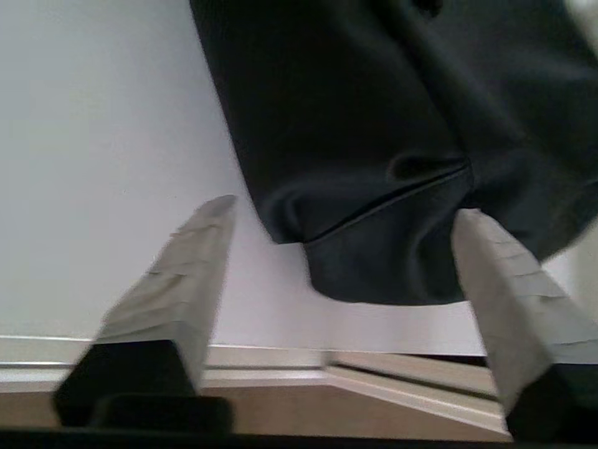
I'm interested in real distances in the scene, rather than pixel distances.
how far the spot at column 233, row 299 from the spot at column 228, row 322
1.3 cm
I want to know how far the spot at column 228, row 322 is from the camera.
22.1 cm
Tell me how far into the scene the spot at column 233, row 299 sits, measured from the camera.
22.5 cm
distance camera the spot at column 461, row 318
35.2 cm
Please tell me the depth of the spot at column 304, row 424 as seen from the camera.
82.3 cm
